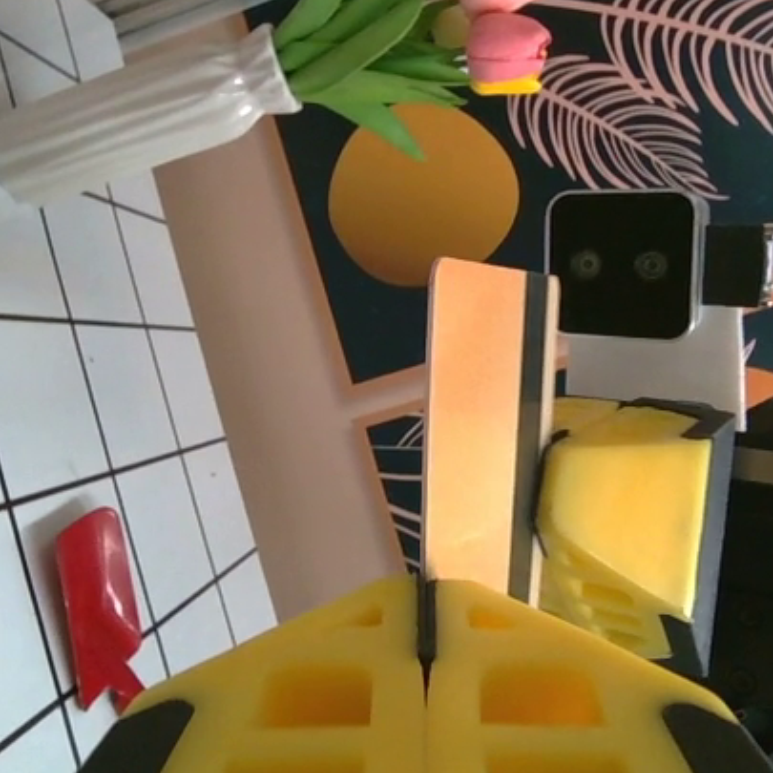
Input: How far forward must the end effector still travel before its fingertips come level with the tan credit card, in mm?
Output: around 30 mm
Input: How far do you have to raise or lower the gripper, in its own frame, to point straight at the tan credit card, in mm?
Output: up by 28 mm
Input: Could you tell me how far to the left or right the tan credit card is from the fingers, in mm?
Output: right by 9 mm
